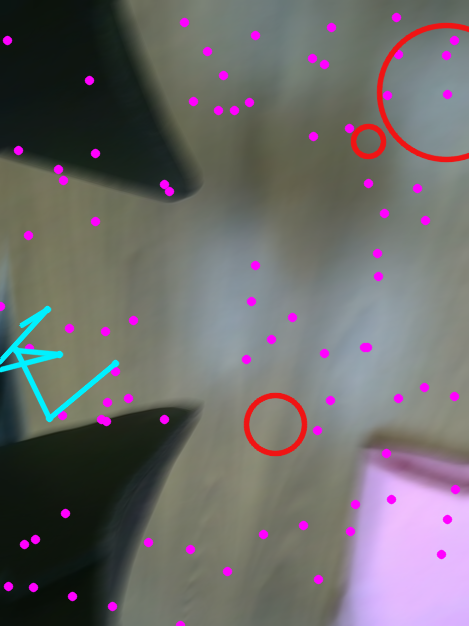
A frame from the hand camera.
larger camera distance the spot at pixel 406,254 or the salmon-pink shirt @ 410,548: salmon-pink shirt @ 410,548
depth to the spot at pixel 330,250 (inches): 7.4
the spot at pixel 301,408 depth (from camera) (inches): 9.1
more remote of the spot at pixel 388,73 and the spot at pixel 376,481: spot at pixel 376,481
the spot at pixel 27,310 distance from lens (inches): 11.1
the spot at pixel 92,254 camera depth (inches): 9.5
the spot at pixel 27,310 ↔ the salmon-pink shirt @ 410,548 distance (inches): 11.6
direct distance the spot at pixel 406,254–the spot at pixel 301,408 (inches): 4.2
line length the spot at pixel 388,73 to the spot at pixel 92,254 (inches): 7.3
